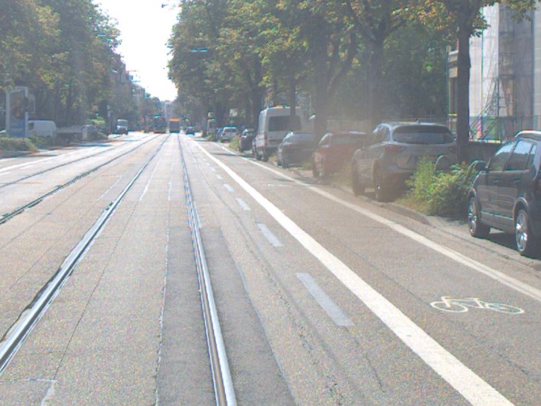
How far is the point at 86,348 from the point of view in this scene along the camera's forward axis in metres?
7.89

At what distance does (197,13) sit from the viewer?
71.9 metres

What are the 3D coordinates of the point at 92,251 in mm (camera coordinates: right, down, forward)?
(-2137, 551, 13677)

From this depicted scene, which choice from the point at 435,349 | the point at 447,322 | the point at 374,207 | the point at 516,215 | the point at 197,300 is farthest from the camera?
the point at 374,207

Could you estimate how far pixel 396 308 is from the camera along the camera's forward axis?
32.3 ft

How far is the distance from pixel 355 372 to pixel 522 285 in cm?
497

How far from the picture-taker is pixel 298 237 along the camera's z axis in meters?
15.8

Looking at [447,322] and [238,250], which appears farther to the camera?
[238,250]

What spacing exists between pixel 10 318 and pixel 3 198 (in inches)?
548

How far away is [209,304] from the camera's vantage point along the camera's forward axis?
10.0 metres

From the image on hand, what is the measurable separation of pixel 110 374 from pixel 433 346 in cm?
241

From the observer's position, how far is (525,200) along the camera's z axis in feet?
49.6

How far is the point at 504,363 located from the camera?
25.3ft

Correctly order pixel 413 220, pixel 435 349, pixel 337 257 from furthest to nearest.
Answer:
pixel 413 220 → pixel 337 257 → pixel 435 349

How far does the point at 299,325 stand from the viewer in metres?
8.91

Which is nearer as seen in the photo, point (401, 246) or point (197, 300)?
point (197, 300)

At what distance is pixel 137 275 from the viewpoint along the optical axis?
38.1ft

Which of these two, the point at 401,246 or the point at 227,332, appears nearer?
the point at 227,332

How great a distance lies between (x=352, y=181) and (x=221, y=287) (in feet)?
63.4

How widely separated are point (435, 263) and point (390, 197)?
11960 mm

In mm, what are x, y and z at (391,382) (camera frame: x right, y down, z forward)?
(721, 1019, 6944)

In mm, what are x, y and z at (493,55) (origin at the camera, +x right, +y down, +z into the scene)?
(11152, -7026, 57476)

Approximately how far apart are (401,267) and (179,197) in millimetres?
11184
